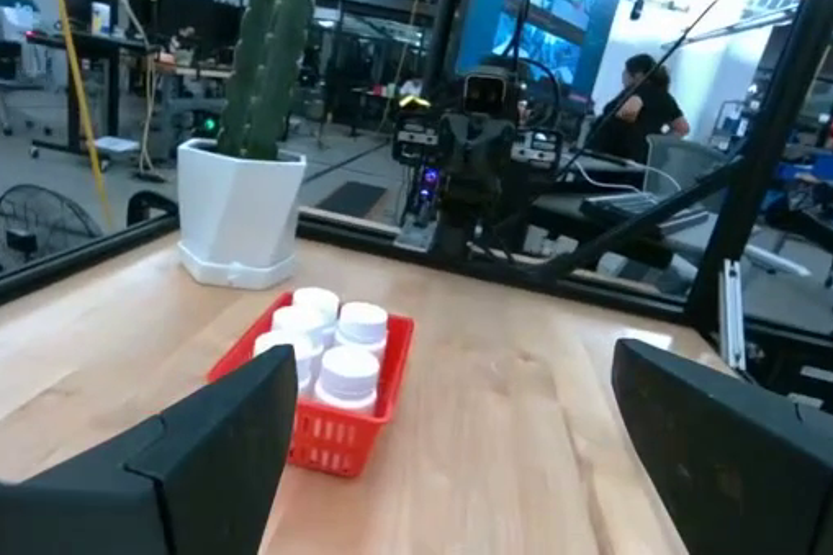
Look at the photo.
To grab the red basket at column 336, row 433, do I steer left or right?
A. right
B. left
B. left
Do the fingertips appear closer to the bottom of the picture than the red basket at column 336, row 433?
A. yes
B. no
B. no
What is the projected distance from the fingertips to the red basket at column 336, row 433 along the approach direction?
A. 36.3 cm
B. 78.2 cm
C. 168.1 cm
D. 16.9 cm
D. 16.9 cm
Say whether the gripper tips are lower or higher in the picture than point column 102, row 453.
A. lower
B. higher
B. higher
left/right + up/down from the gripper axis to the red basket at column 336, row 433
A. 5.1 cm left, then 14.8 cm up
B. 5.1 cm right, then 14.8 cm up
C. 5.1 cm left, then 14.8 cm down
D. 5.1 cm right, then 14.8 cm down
C. 5.1 cm left, then 14.8 cm down
